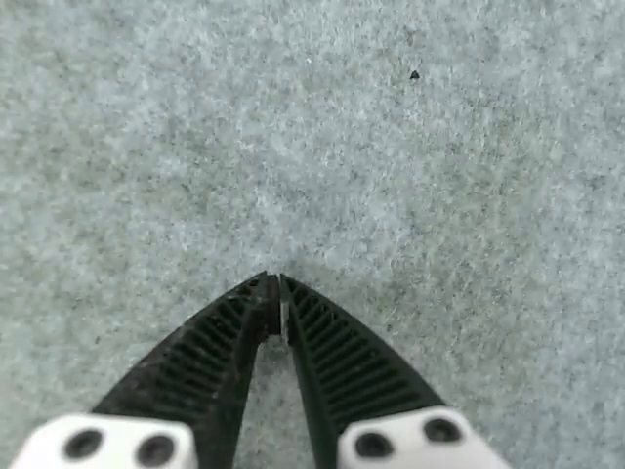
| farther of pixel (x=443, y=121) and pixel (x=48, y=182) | pixel (x=443, y=121) |
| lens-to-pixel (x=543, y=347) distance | 6.3 inches |
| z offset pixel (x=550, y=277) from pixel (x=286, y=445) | 0.9 inches |
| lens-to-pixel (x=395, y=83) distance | 5.6 inches |
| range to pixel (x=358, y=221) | 5.5 inches |
